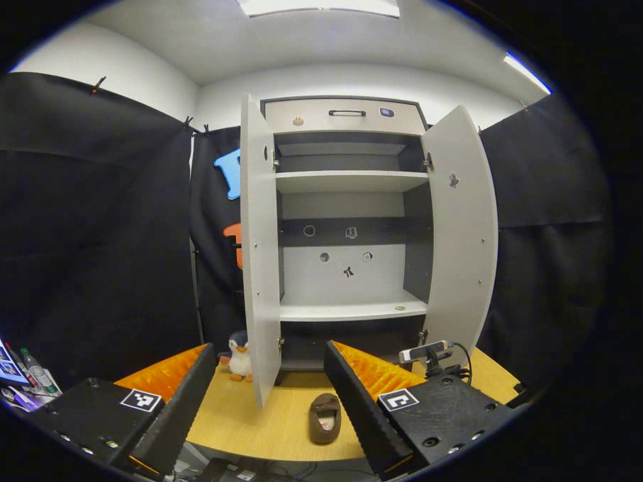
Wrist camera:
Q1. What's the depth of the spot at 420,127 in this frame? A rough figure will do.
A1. Looks like 61 cm.

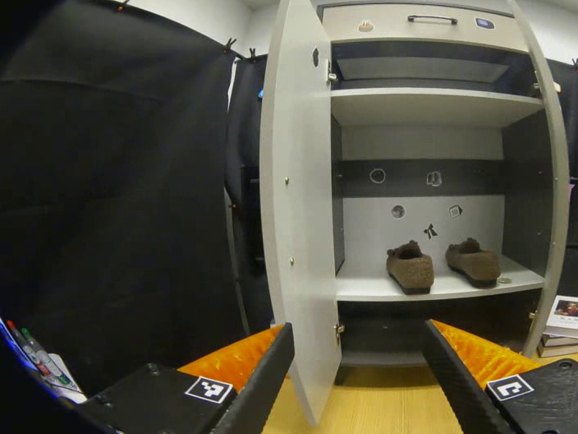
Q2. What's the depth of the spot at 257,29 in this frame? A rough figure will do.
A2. Looks like 144 cm.

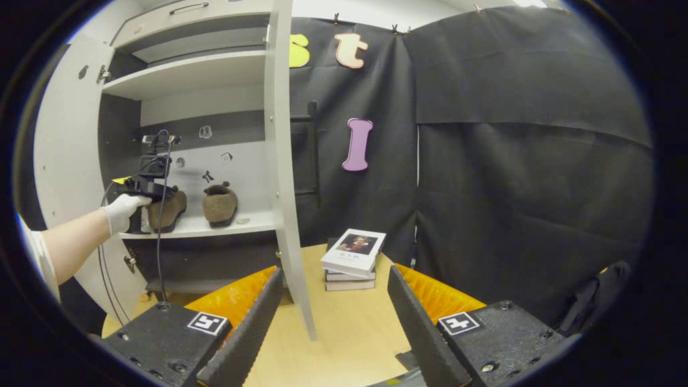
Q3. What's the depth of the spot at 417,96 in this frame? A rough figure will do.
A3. Looks like 102 cm.

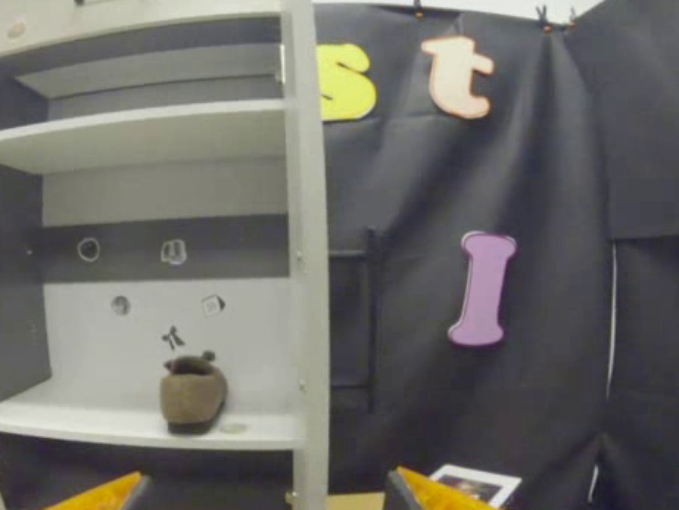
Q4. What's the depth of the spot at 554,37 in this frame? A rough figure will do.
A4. Looks like 114 cm.

